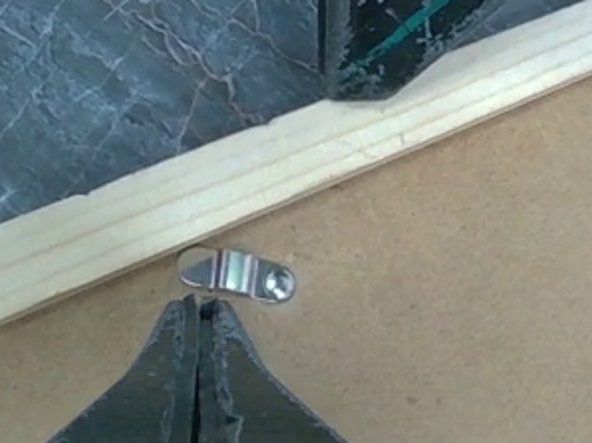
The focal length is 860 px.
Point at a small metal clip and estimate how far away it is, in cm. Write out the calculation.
Position in the image: (221, 269)
Opposite edges: (180, 261), (294, 285)
Apparent size = √((294 - 180)² + (285 - 261)²) = 116 px
Actual size ≈ 2.3 cm
Distance from the camera = focal length × actual size / apparent size = 860 × 2.3 / 116 = 17.1 cm
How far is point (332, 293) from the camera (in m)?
0.166
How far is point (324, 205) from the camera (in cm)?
16.9
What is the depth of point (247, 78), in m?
0.181
